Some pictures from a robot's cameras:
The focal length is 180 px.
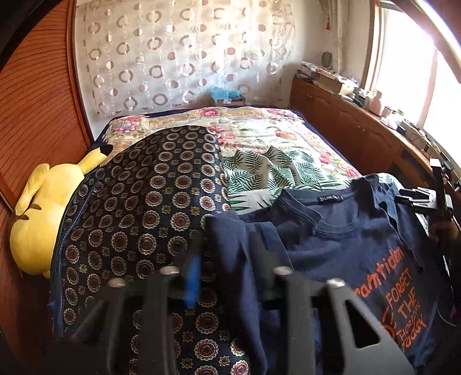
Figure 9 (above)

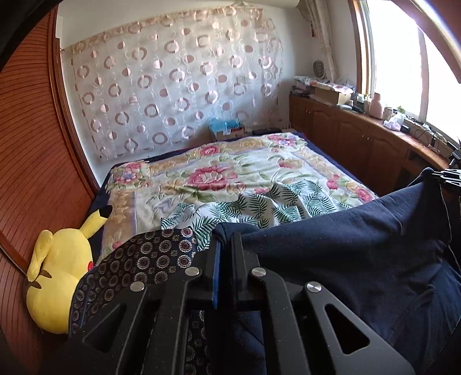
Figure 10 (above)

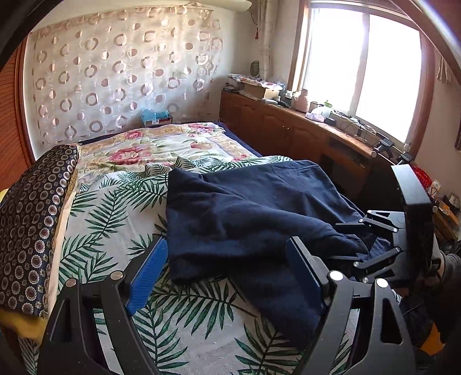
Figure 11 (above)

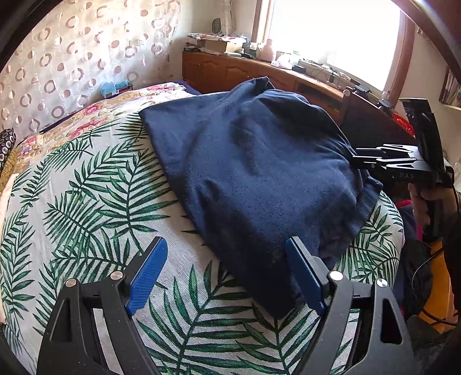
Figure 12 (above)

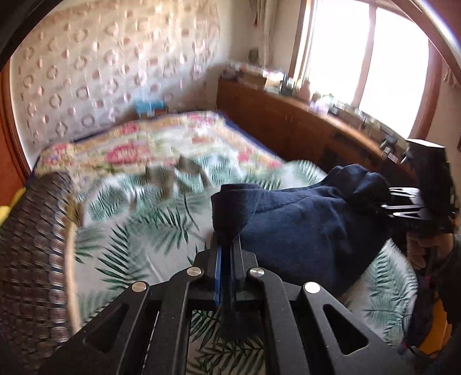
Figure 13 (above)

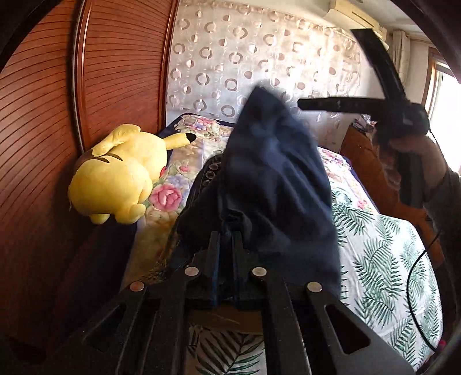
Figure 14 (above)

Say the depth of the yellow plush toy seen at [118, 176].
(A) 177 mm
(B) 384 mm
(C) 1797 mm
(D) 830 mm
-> (B) 384 mm
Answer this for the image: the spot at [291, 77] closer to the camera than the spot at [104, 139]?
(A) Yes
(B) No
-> (B) No
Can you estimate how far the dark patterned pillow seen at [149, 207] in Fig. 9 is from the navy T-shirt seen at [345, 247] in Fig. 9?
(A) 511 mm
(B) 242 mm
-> (B) 242 mm
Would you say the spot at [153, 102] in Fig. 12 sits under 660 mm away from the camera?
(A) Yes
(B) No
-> (B) No
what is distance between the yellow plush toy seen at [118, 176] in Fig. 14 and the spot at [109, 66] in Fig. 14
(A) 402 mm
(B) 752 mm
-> (A) 402 mm
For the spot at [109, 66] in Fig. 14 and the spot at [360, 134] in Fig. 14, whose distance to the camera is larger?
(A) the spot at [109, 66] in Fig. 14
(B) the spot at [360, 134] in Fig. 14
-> (B) the spot at [360, 134] in Fig. 14
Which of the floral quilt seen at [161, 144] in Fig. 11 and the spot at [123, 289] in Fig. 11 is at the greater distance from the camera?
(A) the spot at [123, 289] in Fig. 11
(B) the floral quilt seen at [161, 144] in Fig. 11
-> (B) the floral quilt seen at [161, 144] in Fig. 11
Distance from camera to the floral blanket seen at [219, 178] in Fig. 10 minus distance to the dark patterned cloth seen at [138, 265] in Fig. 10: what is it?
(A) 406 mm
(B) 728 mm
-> (B) 728 mm
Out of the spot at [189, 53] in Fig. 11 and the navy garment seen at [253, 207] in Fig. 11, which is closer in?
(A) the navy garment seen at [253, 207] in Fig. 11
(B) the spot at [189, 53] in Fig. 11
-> (A) the navy garment seen at [253, 207] in Fig. 11
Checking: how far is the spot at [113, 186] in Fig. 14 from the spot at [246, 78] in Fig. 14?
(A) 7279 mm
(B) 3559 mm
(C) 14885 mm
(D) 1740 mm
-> (D) 1740 mm
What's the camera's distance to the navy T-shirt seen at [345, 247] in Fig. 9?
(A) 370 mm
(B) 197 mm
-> (B) 197 mm
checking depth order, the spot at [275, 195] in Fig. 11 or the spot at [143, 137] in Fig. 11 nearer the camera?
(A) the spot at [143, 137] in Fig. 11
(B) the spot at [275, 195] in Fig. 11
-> (B) the spot at [275, 195] in Fig. 11
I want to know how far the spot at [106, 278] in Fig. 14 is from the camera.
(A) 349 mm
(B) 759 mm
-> (A) 349 mm
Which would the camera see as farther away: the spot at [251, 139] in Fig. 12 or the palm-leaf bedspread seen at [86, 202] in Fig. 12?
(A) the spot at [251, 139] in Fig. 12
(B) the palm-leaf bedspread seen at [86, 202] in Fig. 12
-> (A) the spot at [251, 139] in Fig. 12
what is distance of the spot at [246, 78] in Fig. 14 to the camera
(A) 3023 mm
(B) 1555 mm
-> (B) 1555 mm
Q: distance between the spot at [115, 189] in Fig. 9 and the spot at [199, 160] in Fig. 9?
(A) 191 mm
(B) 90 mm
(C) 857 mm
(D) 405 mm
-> (B) 90 mm
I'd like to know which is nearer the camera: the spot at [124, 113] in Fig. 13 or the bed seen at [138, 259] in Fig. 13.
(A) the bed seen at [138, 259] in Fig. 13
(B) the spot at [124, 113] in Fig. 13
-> (A) the bed seen at [138, 259] in Fig. 13
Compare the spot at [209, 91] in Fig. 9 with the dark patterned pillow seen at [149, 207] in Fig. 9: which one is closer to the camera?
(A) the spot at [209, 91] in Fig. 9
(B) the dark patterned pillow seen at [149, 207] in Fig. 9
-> (B) the dark patterned pillow seen at [149, 207] in Fig. 9
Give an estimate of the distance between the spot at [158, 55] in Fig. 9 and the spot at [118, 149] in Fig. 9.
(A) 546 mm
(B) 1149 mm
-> (B) 1149 mm
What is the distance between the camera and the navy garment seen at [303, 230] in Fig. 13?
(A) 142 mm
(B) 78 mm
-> (A) 142 mm
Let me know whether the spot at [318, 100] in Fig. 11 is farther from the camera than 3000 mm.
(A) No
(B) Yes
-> (A) No
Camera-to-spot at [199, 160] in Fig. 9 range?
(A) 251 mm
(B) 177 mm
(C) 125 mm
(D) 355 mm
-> (B) 177 mm
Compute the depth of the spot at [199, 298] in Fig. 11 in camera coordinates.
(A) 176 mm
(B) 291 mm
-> (A) 176 mm
